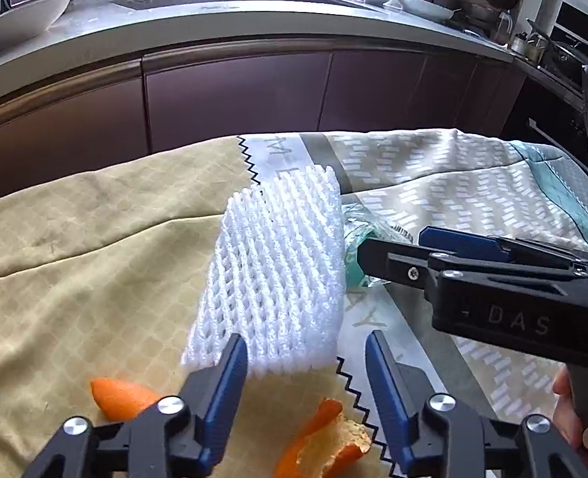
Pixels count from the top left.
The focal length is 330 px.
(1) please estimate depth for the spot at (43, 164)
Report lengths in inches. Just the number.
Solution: 13.7
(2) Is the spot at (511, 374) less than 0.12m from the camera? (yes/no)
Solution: no
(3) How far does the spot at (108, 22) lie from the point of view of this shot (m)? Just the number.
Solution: 0.332
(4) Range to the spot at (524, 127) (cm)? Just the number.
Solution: 110.4
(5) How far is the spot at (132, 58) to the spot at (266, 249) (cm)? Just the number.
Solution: 36.9
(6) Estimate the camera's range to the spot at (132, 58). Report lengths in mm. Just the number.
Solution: 354
